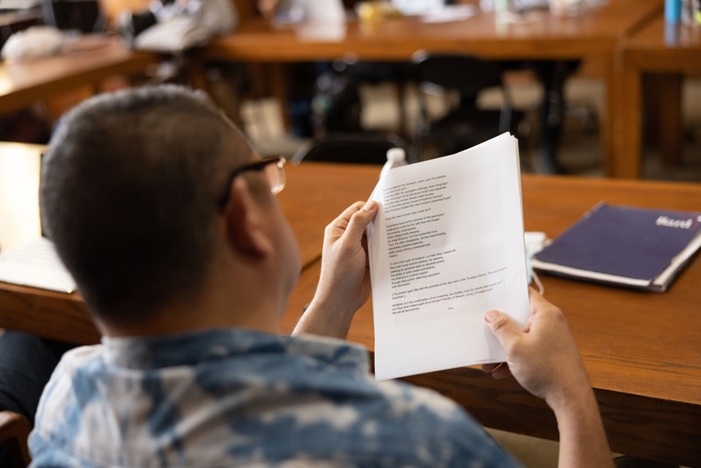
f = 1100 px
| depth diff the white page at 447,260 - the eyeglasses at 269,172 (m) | 0.2 |
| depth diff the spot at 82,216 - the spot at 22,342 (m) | -0.9 |
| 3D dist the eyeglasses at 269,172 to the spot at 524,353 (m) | 0.4 |
